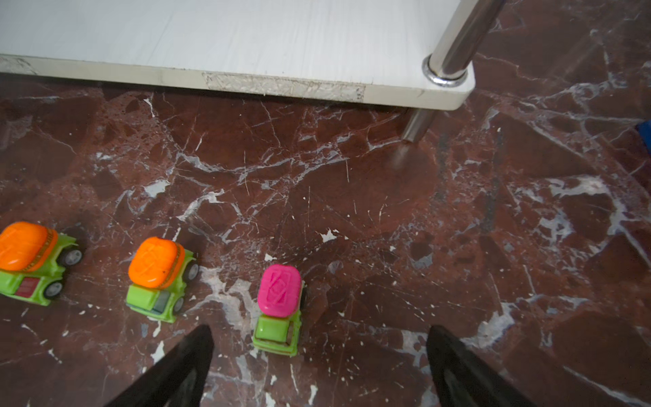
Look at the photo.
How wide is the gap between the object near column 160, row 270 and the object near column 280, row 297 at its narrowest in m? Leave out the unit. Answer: 0.06
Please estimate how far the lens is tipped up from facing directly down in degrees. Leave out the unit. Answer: 22
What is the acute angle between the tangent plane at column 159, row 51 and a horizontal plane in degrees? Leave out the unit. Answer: 2
